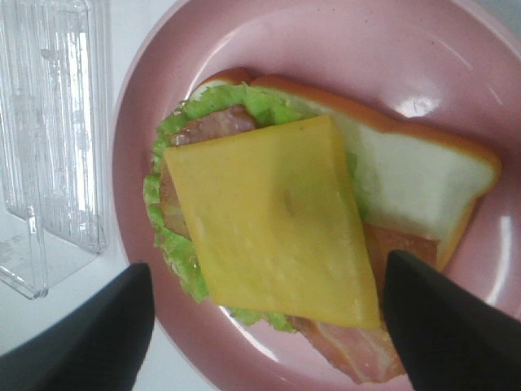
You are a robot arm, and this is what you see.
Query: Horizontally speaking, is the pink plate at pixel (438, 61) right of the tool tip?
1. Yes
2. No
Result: 1
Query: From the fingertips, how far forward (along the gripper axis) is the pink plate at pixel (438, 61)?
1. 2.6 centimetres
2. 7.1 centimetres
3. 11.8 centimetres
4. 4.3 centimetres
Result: 4
